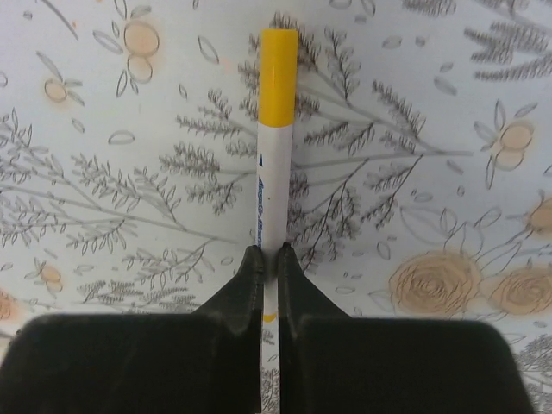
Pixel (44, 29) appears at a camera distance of 12.0 centimeters.
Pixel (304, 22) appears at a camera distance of 11.1 centimeters.
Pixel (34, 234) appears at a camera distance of 16.4 centimeters.
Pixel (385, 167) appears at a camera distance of 13.1 centimeters.
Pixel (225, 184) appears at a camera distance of 14.1 centimeters.
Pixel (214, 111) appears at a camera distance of 12.8 centimeters.
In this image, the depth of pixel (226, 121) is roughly 12.9 centimeters.
